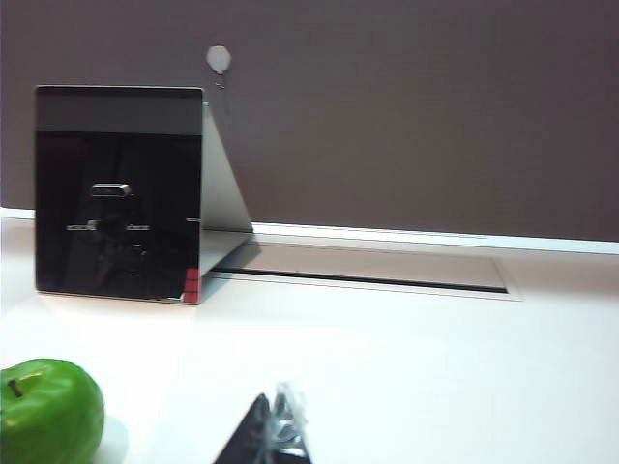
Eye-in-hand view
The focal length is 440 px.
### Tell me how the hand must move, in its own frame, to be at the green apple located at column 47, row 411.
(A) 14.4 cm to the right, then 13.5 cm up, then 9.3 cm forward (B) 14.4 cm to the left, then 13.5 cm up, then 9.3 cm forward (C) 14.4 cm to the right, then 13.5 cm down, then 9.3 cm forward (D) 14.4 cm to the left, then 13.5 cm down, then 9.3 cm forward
D

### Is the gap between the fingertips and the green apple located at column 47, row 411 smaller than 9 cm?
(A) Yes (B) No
B

